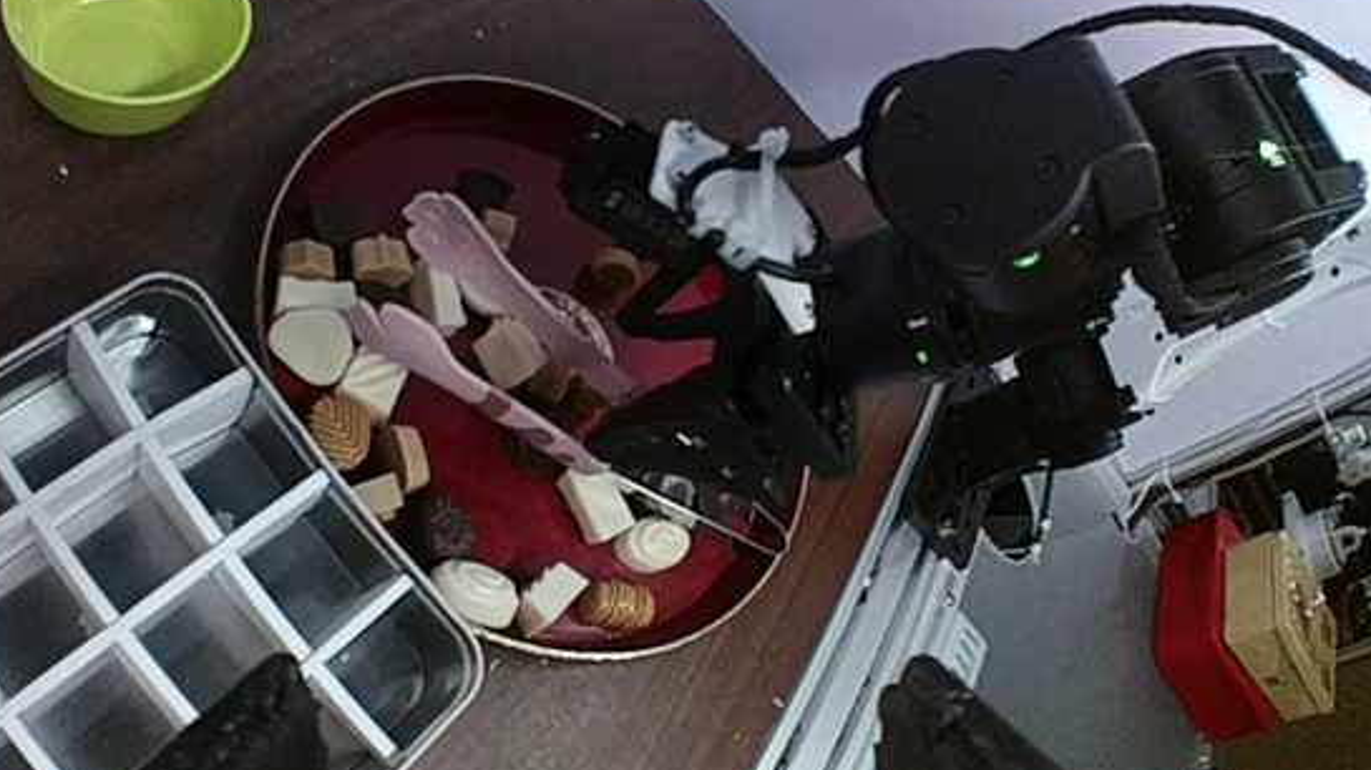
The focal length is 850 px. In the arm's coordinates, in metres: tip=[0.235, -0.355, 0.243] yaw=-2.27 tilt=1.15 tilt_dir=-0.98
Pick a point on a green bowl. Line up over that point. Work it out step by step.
Green bowl: at (127, 16)
Where the gripper would land: (255, 748)
Offset right in the picture ≈ -0.140 m
Offset up in the picture ≈ 0.294 m
Picture right, in the arm's axes = (cos(yaw), sin(yaw)) = (cos(-2.27), sin(-2.27)) = (-0.644, -0.765)
Picture up, in the arm's axes = (-sin(yaw), cos(yaw)) = (0.765, -0.644)
Move = offset right · picture right + offset up · picture up = -0.140 · (-0.644, -0.765) + 0.294 · (0.765, -0.644) = (0.315, -0.082) m
New position = tip + move = (0.235, -0.355) + (0.315, -0.082) = (0.550, -0.437) m
Length of the move = √(0.315² + (-0.082)²) = 0.325 m
Lined up already (within 0.02 m)? 0.325 ≥ 0.02, so no
